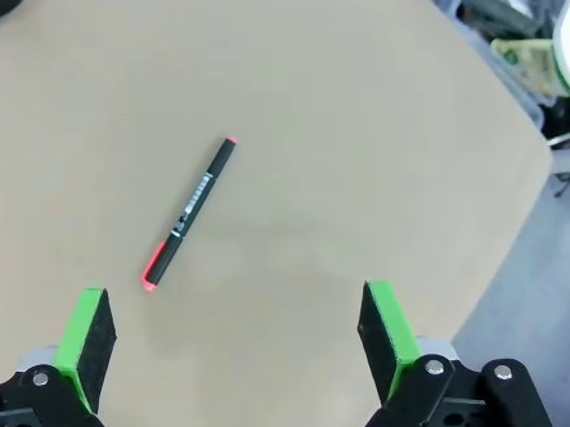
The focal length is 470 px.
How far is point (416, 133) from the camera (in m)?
0.407
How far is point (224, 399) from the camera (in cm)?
36.0
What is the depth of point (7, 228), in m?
0.337
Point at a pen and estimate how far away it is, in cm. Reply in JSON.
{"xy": [165, 255], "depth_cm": 35.0}
